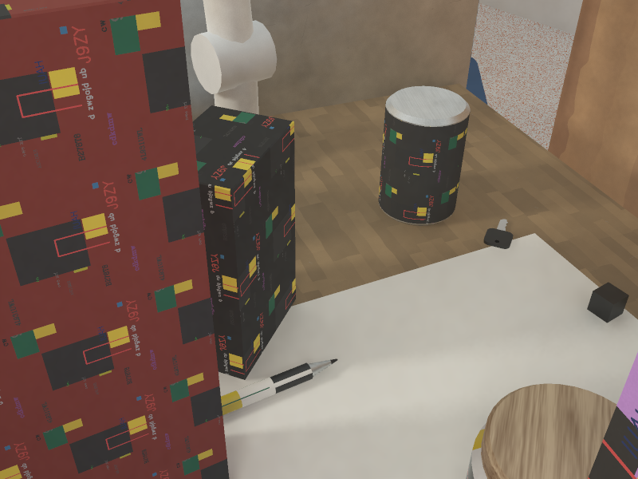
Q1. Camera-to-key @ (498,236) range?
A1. approx. 64.7 centimetres

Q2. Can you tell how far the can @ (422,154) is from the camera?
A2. approx. 61.6 centimetres

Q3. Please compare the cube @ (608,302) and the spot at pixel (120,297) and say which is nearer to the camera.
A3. the spot at pixel (120,297)

